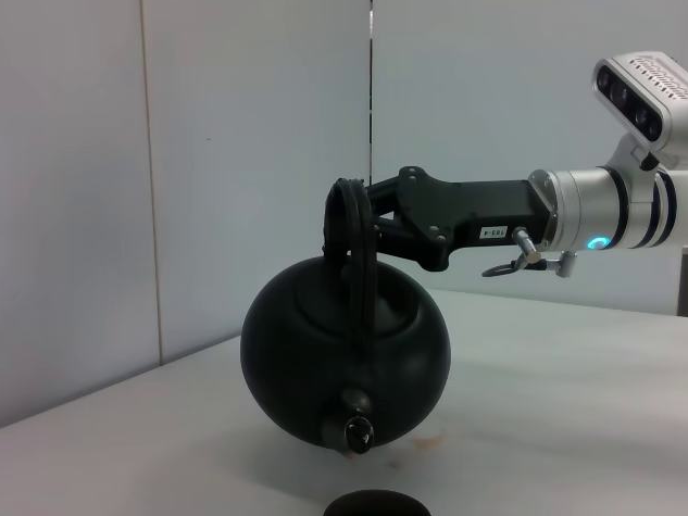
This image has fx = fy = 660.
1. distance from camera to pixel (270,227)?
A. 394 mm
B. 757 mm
B
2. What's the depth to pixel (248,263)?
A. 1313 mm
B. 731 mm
B
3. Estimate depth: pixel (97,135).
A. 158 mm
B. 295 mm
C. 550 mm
C
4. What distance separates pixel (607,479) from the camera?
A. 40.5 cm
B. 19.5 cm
A
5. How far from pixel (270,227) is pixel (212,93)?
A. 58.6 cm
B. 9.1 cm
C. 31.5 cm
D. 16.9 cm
D
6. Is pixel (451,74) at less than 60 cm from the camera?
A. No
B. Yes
A
